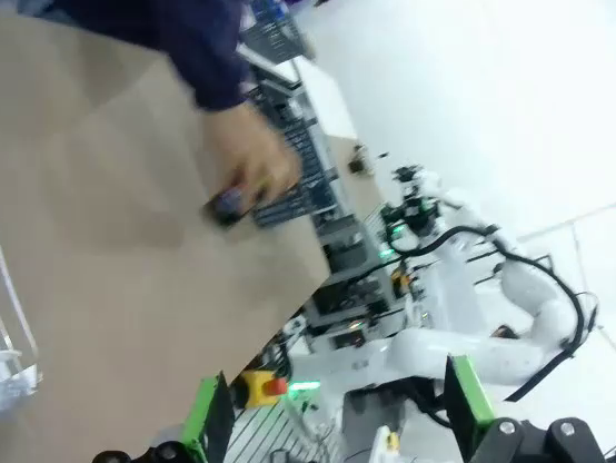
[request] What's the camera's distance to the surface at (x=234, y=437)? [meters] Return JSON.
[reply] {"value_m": 0.72}
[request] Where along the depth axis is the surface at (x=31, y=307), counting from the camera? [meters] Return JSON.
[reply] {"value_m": 0.33}
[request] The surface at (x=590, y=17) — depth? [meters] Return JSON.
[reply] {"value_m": 2.92}
